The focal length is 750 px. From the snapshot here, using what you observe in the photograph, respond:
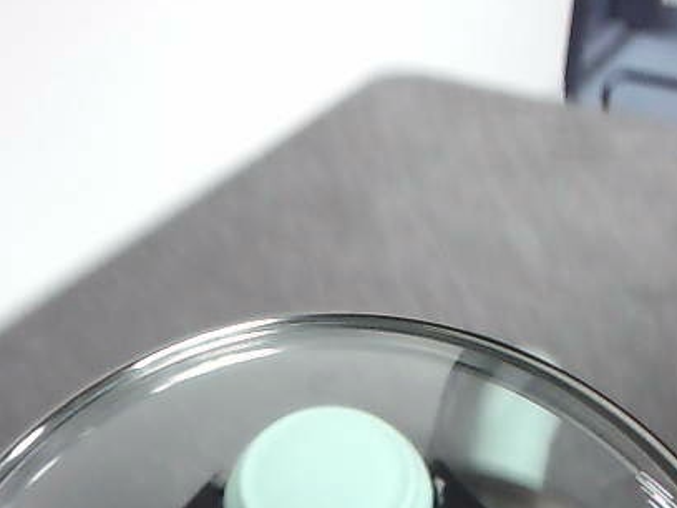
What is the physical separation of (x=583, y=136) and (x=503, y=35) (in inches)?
17.18

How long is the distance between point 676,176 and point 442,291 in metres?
0.259

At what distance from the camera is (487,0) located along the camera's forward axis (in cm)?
103.6

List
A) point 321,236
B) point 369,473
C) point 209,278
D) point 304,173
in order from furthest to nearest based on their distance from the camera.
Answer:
point 304,173
point 321,236
point 209,278
point 369,473

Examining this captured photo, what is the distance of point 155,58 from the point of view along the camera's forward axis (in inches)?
23.18

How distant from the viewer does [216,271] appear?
0.573 metres

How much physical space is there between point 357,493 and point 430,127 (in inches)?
26.49

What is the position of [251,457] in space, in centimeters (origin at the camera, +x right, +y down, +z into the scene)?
(-1.3, 3.0, 11.0)

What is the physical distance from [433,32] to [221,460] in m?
0.831

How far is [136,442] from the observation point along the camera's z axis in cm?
18.2

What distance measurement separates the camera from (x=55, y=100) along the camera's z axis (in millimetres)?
524

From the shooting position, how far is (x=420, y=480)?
0.343 ft

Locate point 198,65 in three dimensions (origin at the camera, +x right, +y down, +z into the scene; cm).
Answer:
(-11.4, -15.3, 62.8)

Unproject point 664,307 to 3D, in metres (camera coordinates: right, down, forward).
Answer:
(0.222, 0.037, 0.516)

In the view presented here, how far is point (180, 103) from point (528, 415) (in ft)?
1.638

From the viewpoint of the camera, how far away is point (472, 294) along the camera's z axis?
538 mm

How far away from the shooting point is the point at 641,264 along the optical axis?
55.9 centimetres

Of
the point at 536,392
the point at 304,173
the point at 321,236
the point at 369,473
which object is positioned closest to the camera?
the point at 369,473

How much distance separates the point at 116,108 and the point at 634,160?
44.4cm

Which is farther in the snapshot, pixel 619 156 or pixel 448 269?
pixel 619 156

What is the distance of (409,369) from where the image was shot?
19.5cm

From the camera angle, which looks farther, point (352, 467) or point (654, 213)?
point (654, 213)
